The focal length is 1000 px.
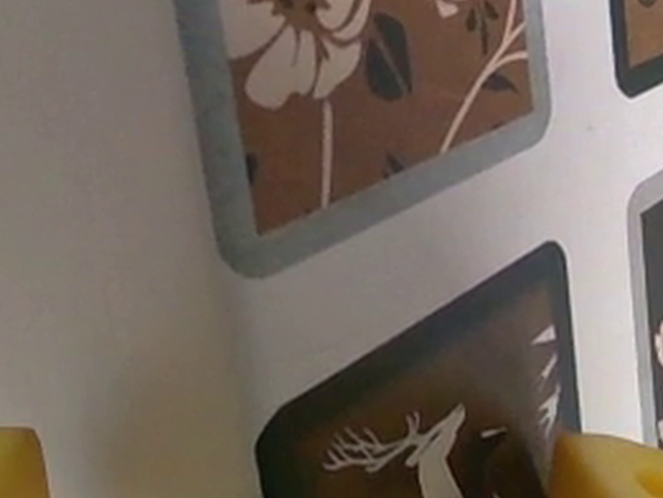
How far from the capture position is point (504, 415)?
9.2 centimetres

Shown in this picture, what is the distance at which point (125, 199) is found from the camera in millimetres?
75

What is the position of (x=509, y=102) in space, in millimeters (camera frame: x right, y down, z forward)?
(15, -13, 87)

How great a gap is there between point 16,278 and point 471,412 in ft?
0.139

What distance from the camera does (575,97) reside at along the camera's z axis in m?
0.094

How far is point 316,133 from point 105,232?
0.019m

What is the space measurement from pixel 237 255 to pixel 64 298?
0.024 metres

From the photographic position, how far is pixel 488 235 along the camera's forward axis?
3.43 inches

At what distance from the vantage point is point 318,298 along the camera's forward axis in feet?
0.242

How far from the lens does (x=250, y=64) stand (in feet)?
0.220

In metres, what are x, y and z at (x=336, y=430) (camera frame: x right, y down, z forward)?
(0.000, 0.013, 0.077)

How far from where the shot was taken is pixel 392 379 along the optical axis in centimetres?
8.0

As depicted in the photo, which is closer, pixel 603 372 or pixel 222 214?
pixel 222 214

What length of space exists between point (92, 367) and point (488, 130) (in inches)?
1.55

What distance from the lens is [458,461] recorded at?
3.46 inches

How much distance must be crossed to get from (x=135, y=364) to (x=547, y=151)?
0.041 meters

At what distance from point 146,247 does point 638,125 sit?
5.6 centimetres

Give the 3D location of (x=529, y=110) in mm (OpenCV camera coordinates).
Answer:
(18, -12, 89)

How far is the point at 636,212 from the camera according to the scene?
4.15 inches

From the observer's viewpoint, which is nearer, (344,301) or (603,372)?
(344,301)
